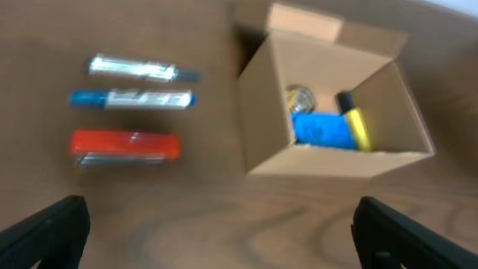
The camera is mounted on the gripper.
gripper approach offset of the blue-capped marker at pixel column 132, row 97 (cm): 23
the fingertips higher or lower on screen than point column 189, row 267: higher
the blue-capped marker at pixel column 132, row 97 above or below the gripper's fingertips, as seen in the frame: above
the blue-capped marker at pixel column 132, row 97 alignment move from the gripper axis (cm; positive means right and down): (-10, 6)
